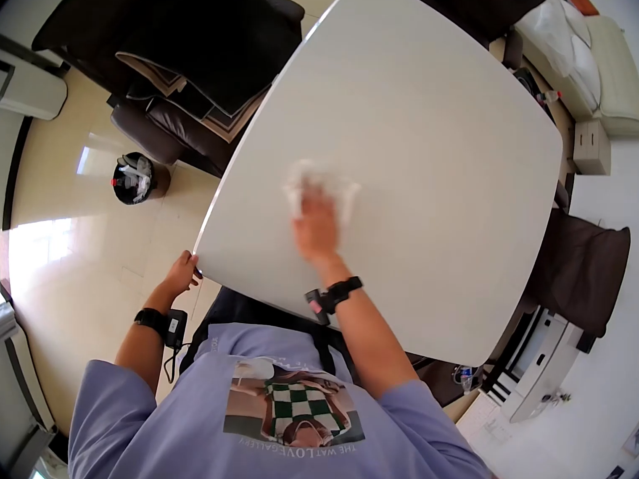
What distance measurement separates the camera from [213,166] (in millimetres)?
743

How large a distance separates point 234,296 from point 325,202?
0.314 metres

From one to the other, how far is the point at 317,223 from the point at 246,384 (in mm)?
334

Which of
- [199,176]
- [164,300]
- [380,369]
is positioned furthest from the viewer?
[199,176]

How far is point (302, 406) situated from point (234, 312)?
0.334 meters

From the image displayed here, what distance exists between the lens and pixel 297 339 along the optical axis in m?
0.433

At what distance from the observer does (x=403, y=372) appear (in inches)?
12.98

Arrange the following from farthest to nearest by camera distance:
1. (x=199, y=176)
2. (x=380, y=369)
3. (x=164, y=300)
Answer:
(x=199, y=176) > (x=164, y=300) > (x=380, y=369)

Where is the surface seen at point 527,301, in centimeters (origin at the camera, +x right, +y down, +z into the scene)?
(79.5, 24.1, 72.8)

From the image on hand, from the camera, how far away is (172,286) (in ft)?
1.379

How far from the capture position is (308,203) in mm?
507

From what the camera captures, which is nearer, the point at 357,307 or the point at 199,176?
the point at 357,307

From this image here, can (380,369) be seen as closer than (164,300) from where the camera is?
Yes

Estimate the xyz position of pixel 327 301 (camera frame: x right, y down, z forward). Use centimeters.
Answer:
(1.4, 11.1, 45.1)

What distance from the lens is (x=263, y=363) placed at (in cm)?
29.8

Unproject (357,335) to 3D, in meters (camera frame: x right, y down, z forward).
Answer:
(0.060, 0.153, 0.388)

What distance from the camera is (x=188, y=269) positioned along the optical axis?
470 mm

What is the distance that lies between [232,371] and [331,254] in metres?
0.298

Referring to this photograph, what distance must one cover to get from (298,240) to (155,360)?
347 mm

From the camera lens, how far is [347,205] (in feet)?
1.733

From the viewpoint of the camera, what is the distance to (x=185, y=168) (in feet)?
3.814

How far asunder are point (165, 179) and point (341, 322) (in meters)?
1.179
